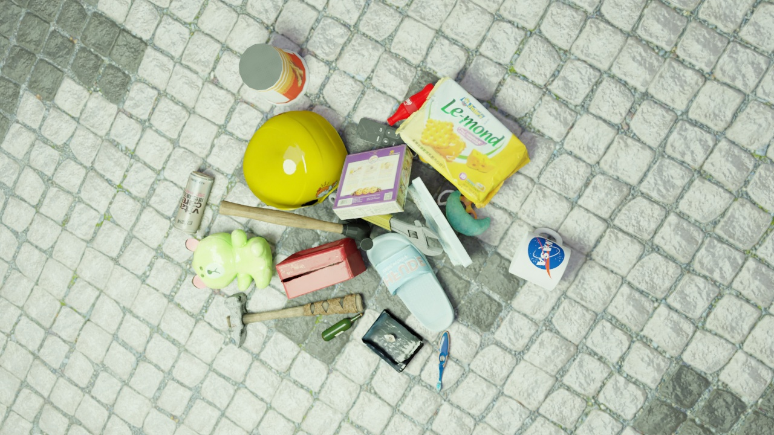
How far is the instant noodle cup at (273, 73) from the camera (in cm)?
116.9
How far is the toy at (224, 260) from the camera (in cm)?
123.5
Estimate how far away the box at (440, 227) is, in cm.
112.0
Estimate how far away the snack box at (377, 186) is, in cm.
112.8
